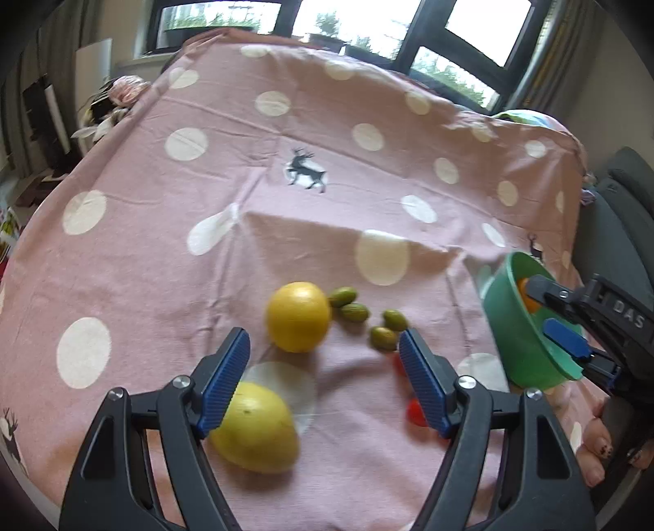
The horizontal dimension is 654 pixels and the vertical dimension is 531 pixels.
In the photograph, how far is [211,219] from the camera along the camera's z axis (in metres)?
0.263

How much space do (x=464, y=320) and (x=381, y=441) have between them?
158 mm

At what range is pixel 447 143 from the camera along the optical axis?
19.75 inches

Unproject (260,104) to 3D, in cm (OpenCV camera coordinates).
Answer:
(-12.5, -30.2, 38.3)

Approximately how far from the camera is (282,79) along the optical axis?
1.319ft

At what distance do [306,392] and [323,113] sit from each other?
18.57 inches

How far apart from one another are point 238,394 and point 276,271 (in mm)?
129

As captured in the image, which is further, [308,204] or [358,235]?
[308,204]

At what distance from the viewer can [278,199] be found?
0.971ft

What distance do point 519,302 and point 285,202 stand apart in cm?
28.8

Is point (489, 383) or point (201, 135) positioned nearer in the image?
point (489, 383)

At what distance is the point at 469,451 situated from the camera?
4.3 centimetres

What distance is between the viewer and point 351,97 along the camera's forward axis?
442 millimetres

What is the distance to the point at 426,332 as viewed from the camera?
0.794 feet

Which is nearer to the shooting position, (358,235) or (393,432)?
(393,432)

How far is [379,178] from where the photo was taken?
0.422 m

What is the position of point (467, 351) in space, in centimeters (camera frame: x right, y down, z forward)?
(14.5, 8.8, 22.1)
